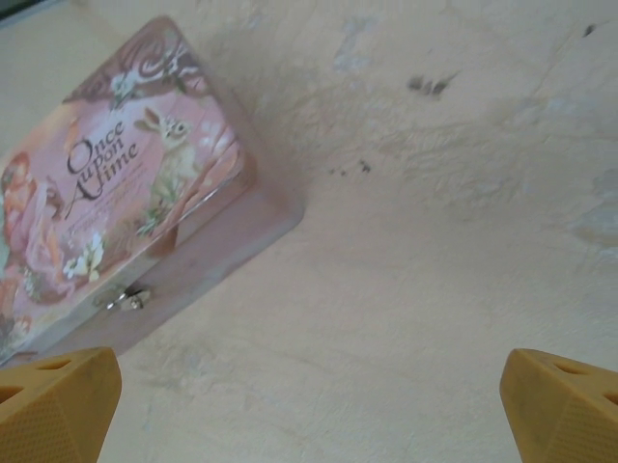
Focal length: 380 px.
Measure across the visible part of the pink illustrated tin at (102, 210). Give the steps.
True span ≈ 19.0 cm
Opposite edges: (39, 124), (177, 311)
Span in the image = √((177 − 39)² + (311 − 124)²) = 232 px
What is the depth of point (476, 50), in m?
0.267
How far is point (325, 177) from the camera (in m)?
0.285
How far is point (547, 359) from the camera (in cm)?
8.4
